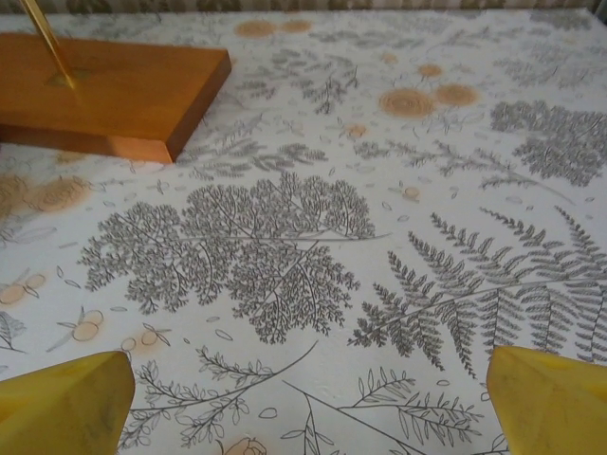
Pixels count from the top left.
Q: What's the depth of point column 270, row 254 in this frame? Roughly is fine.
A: 193mm
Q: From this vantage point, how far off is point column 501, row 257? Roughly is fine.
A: 190mm
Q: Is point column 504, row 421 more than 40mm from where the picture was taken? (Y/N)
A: Y
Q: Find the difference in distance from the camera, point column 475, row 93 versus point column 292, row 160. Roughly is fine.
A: 48mm
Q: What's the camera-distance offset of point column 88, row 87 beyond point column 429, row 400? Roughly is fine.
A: 117mm
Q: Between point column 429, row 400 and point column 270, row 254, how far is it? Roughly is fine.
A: 99mm
